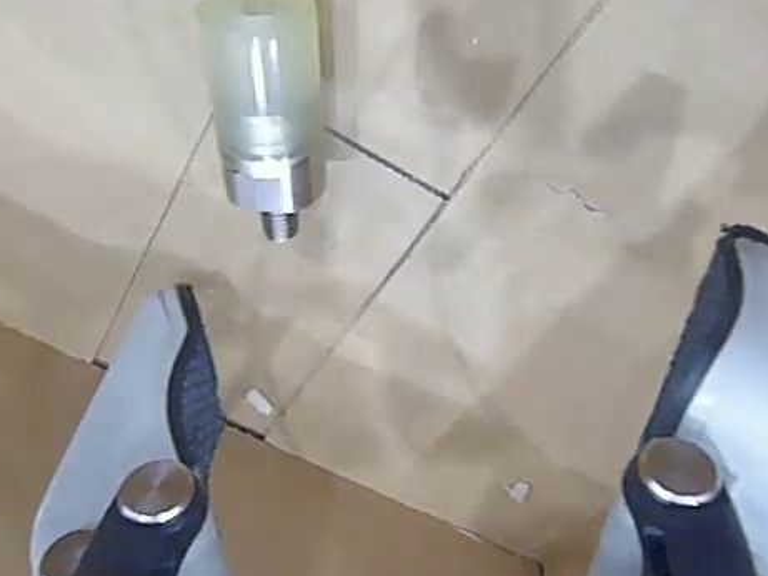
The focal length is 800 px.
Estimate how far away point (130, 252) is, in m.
0.225
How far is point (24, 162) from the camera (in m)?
0.209
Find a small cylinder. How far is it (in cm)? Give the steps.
Position in the image: (262, 74)
Edge pixels: (215, 116), (322, 105)
Span in pixels = sqrt((322 - 215)^2 + (116 - 105)^2) = 108 px
True span: about 2.4 cm
Distance from the camera = focal length * true span / span in pixels = 800 * 2.4 / 108 = 17.8 cm
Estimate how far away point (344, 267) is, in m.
0.224
